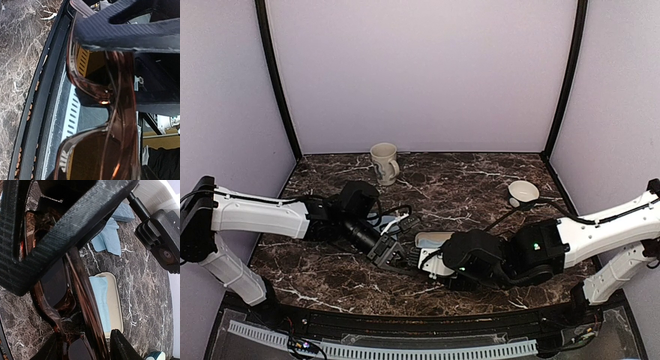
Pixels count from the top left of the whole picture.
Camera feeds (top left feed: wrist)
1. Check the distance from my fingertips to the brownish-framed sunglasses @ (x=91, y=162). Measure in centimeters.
3.7
